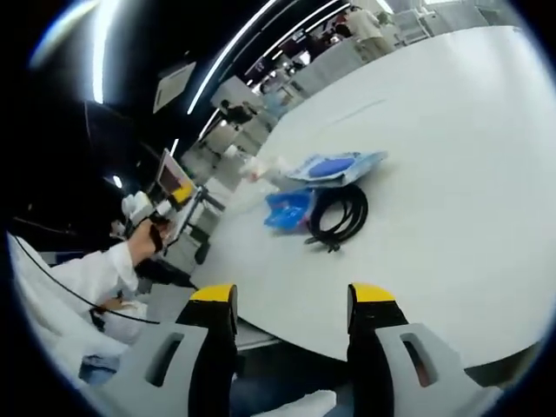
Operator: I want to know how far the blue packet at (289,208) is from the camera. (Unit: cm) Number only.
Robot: 36.7
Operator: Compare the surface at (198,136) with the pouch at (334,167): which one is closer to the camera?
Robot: pouch at (334,167)
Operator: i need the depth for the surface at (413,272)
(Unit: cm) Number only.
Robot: 15.5
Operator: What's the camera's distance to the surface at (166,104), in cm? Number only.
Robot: 294.2
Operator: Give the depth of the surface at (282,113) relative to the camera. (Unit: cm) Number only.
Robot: 297.7
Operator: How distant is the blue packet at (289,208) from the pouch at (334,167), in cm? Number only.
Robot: 12.2
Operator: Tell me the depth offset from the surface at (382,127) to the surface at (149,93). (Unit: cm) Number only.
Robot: 173.7
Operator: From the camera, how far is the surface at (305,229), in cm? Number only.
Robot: 33.3
